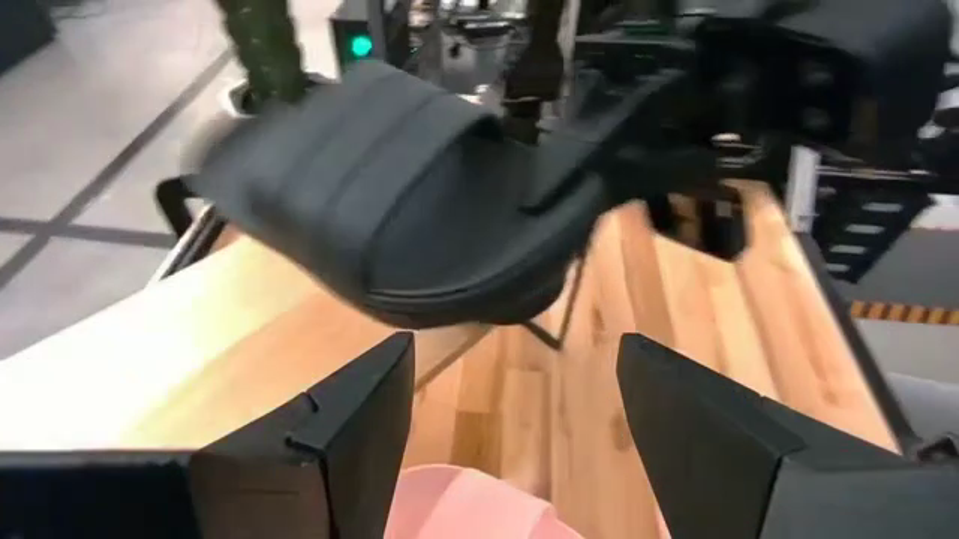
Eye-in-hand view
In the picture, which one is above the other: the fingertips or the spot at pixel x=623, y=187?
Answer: The spot at pixel x=623, y=187
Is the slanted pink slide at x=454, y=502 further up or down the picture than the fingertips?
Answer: Down
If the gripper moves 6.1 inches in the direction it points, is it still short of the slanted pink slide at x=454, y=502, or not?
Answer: Yes
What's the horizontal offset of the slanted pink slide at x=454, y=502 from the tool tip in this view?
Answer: Left by 3.2 centimetres
